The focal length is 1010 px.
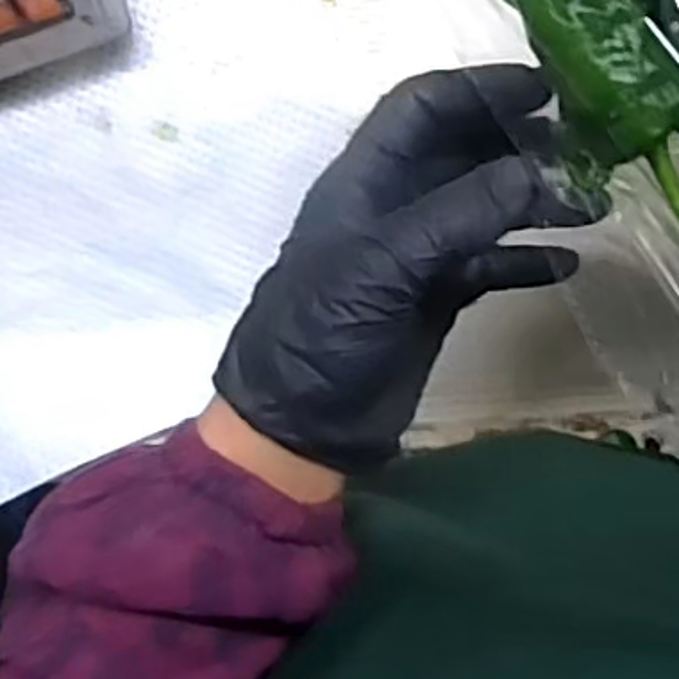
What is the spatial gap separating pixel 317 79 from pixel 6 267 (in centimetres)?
16.8

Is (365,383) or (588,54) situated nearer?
(588,54)

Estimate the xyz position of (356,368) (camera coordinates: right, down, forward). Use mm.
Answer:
(5, 8, 281)

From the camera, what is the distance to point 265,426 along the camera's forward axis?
11.43 inches

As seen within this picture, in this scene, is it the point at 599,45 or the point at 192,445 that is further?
the point at 192,445

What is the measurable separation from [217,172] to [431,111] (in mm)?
173

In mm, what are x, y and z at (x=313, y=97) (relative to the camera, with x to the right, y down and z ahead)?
(-11, -107, 443)

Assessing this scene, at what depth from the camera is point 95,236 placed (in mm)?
473

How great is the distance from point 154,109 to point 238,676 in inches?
10.08

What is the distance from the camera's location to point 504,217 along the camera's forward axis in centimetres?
26.9

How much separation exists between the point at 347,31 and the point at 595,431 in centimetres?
20.7

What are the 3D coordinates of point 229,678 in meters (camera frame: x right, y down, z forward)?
(-0.031, 0.098, 0.305)

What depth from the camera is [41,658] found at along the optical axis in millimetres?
304

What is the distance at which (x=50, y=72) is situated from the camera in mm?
459

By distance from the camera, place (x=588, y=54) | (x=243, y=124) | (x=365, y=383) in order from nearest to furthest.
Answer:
(x=588, y=54)
(x=365, y=383)
(x=243, y=124)

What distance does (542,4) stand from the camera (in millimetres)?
253

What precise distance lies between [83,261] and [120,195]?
0.04 m

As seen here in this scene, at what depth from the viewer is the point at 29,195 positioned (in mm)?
474

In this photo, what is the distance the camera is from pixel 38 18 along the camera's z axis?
417mm

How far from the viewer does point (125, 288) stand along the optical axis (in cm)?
47.6

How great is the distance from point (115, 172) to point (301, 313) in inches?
8.62

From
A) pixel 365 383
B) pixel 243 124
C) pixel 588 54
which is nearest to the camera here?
pixel 588 54
